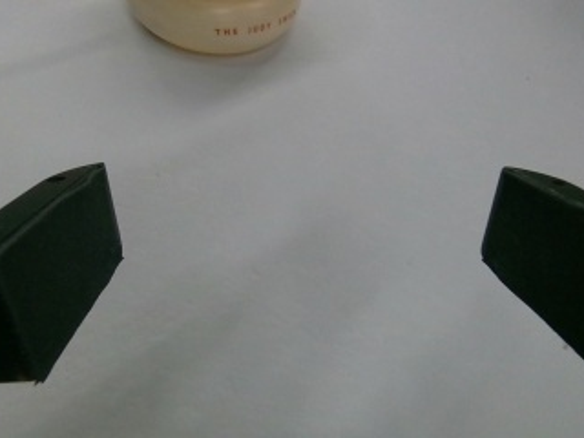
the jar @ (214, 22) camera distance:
7.8in.
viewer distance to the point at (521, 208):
3.4in.
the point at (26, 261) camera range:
2.4in.
